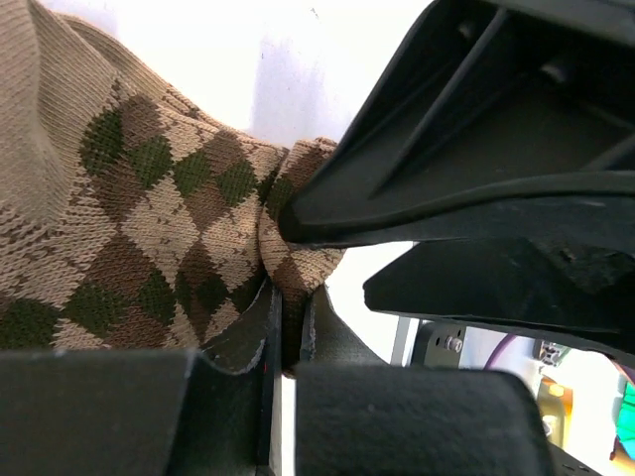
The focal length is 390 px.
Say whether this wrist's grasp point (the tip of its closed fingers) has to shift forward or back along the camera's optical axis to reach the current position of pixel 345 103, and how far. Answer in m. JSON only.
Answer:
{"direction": "forward", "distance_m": 0.027}

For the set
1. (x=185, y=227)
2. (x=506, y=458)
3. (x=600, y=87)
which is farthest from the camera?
(x=185, y=227)

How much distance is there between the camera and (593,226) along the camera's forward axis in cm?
6.3

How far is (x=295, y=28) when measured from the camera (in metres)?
0.148

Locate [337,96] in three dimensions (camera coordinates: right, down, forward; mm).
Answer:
(10, -64, 172)

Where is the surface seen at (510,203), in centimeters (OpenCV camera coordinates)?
(3.4, -0.6, 6.7)

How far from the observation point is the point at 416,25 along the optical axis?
97mm

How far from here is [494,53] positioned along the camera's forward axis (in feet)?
0.271

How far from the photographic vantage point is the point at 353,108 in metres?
0.182

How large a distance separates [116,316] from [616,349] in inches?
5.61

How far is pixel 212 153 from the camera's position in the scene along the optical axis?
119 mm

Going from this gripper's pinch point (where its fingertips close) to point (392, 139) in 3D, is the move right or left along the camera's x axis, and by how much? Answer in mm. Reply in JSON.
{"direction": "right", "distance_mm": 27}

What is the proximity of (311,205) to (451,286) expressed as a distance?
0.203 feet

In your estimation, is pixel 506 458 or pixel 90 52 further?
pixel 90 52

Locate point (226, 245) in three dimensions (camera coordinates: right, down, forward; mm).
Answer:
(-29, 2, 126)

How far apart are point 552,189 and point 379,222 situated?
0.039 metres

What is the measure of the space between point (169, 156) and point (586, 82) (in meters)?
0.099

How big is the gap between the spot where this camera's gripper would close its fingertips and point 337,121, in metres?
0.077

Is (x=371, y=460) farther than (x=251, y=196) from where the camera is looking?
No

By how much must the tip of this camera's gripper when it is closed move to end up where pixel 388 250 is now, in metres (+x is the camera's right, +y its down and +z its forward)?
(0.048, -0.012, 0.078)

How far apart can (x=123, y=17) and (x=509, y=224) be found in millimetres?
110

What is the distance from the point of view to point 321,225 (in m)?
0.106

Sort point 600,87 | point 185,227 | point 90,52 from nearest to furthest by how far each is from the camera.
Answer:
point 600,87 → point 90,52 → point 185,227

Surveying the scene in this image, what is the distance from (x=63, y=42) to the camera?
0.091 meters

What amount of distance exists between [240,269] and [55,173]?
0.060m

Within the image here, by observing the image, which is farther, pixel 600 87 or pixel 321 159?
pixel 321 159

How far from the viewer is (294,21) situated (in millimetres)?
146
